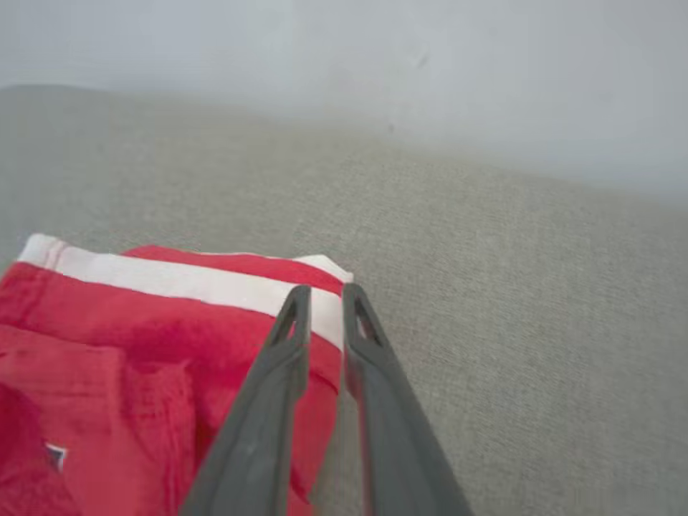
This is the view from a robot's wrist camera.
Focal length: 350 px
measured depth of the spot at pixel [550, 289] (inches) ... 8
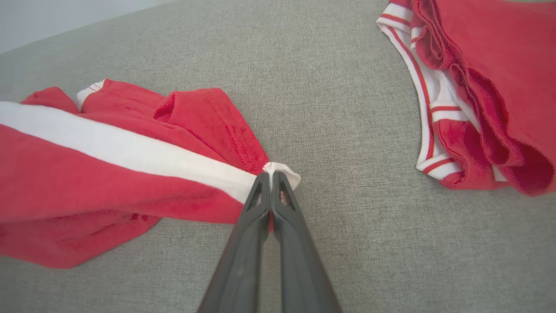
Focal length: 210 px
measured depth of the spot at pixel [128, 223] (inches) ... 6
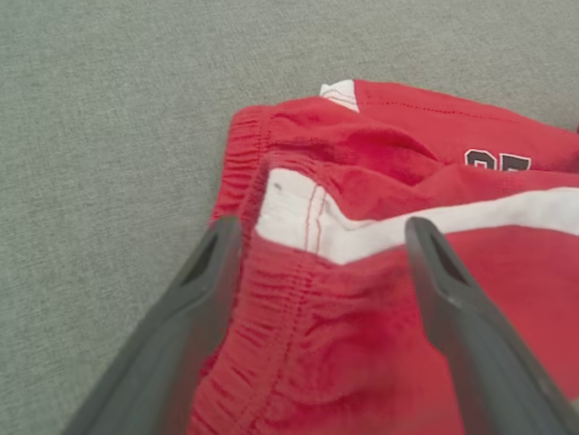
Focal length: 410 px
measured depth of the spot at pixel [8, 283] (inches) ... 6
